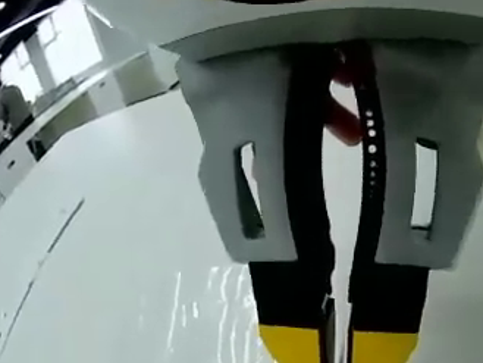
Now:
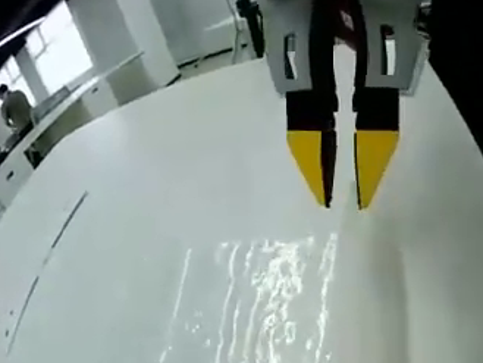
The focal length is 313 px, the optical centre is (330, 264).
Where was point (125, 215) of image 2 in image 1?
[124, 226]
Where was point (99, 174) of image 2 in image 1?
[99, 178]
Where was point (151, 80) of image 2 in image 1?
[159, 80]
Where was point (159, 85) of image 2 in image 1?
[165, 88]
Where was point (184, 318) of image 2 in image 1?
[181, 340]
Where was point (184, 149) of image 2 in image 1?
[186, 162]
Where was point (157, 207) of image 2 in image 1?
[157, 222]
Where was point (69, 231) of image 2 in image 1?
[67, 235]
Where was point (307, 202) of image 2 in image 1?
hidden
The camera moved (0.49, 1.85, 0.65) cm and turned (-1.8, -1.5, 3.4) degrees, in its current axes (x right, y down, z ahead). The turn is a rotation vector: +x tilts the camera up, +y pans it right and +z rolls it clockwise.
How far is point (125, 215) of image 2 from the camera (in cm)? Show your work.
Match in image 1: (124, 226)
Lens distortion: too large to triangulate
Depth ≈ 32.5 cm
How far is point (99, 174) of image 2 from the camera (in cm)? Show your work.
Match in image 1: (99, 178)
Lens distortion: too large to triangulate
Depth ≈ 42.7 cm
